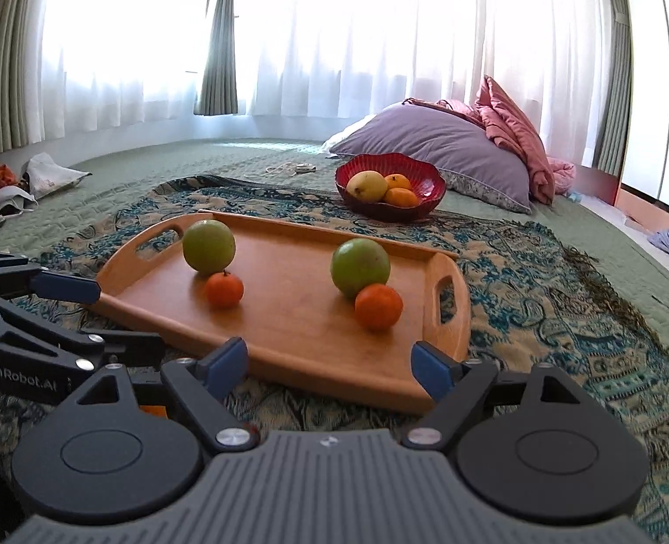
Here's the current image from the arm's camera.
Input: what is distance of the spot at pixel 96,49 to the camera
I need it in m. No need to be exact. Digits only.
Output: 0.82
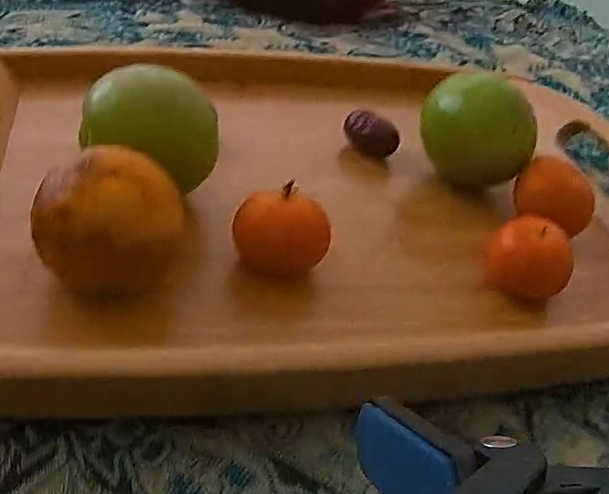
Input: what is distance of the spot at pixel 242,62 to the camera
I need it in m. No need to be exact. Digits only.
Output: 0.39
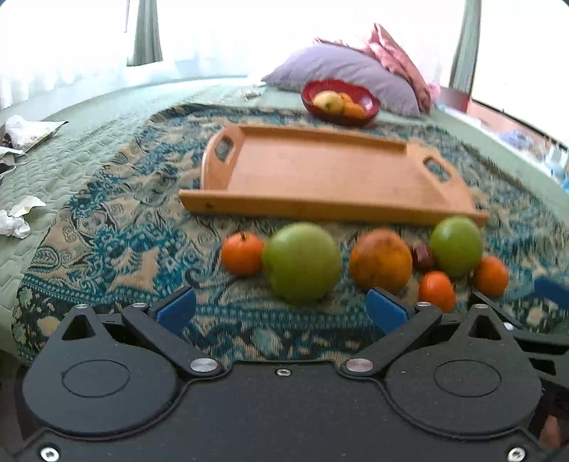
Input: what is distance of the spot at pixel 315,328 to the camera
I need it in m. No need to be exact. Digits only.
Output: 0.17
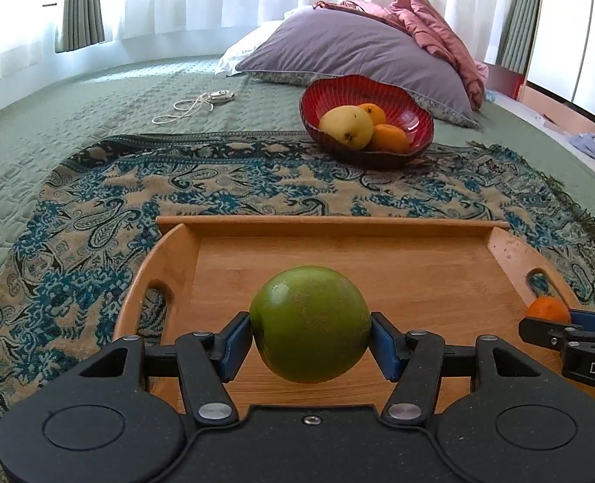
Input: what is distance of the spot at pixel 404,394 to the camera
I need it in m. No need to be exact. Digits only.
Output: 0.07
